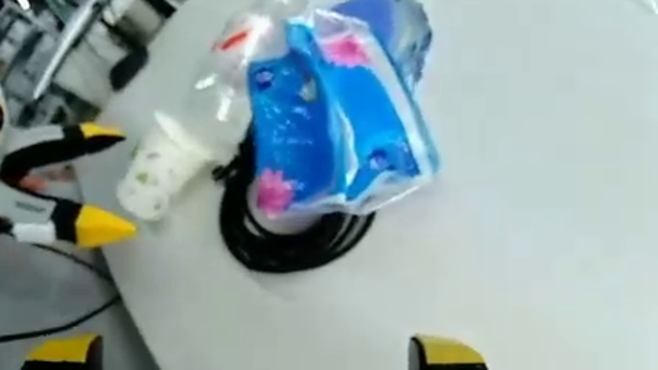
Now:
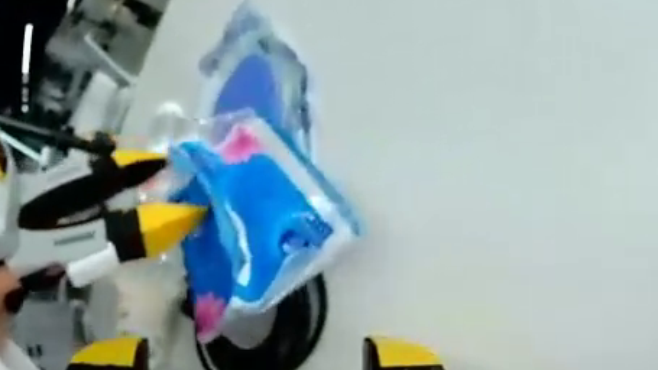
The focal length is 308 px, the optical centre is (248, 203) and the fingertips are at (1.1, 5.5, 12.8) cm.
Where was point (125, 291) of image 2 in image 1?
[165, 129]
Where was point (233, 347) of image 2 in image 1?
[257, 226]
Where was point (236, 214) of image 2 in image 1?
[343, 112]
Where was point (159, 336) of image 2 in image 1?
[174, 190]
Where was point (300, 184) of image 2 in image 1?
[403, 117]
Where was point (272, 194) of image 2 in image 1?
[375, 111]
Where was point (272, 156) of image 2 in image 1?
[380, 78]
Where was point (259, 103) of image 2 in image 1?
[376, 34]
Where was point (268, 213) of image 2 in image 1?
[366, 125]
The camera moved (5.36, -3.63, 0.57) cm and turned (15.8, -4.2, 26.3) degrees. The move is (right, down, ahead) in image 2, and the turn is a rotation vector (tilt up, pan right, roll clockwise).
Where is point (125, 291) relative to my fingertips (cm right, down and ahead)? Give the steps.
Same point in image 1: (165, 129)
Lens distortion: too large to triangulate
Estimated depth ≈ 23.2 cm
Right of the camera ≈ -10.2 cm
Down from the camera ≈ 7.3 cm
Offset = (right, down, depth) - fingertips = (-10.2, 7.3, 23.2) - (1.1, 5.5, 12.8) = (-11.3, 1.8, 10.4) cm
Would closing now pinch that exact spot? no
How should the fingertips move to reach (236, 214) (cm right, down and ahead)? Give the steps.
Same point in image 1: (343, 112)
Lens distortion: small
Corrected for the turn = (343, 112) rotated by (-15.8, 4.2, -26.3) degrees = (331, 160)
Shift in x = 331 - 236 = 95 px
Pixels from centre = 331 - 248 = 83 px
Depth = (focal length × move right - pixels from centre × move ahead) / shift = (308 × 5.36 - 83 × 0.57) / 95 = (1650.88 - 47.31) / 95 = 1603.57 / 95 = 16.9 cm
Right of the camera = (x - centre x) × depth / focal length = (236 - 248) × 16.9 / 308 = -0.7 cm
Down from the camera = (y - centre y) × depth / focal length = (214 - 203) × 16.9 / 308 = 0.6 cm
Offset = (right, down, depth) - fingertips = (-0.7, 0.6, 16.9) - (1.1, 5.5, 12.8) = (-1.8, -4.9, 4.1) cm
Would closing now pinch that exact spot? no
